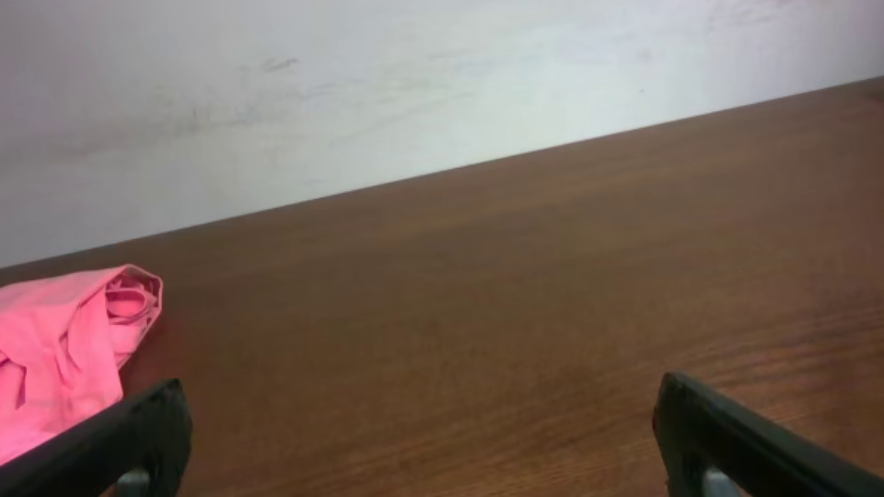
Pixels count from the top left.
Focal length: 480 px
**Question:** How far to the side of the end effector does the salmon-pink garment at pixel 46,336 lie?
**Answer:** left 0.282 meters

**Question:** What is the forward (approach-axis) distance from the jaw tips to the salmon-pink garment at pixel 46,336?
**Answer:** 0.213 meters

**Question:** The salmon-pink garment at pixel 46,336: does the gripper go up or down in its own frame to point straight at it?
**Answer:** down

